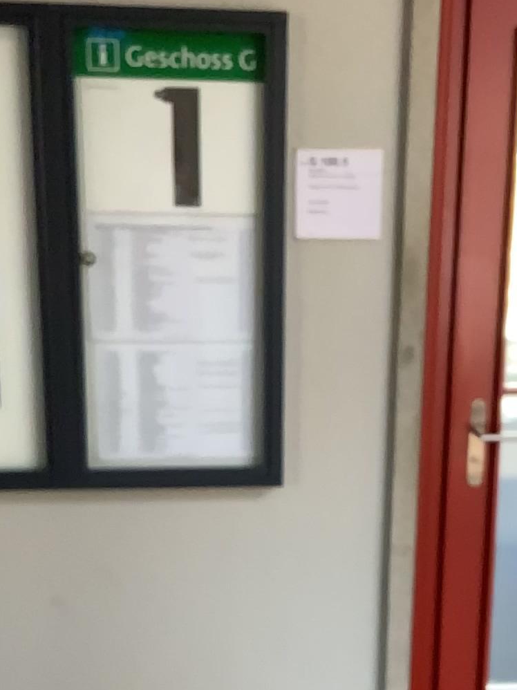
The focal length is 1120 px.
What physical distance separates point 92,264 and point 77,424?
0.40m

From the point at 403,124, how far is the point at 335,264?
0.37 m

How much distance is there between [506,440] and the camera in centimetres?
293

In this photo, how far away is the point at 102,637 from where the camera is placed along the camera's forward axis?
289cm

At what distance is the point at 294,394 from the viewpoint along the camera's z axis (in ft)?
9.26

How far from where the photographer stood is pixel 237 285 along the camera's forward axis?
2768 millimetres

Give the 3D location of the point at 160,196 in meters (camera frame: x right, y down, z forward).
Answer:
(-0.23, -0.35, 2.72)

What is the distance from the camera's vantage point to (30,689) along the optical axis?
9.49ft

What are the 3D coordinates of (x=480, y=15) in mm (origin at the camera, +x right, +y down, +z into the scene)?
(544, -801, 2779)

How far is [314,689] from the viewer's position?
9.67 ft

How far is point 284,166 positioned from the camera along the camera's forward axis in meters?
2.73

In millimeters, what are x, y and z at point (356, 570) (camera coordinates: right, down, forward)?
(258, 593, 2905)

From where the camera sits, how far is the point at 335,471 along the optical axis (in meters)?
2.86

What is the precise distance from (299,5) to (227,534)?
4.28ft

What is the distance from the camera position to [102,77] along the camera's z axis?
8.74ft
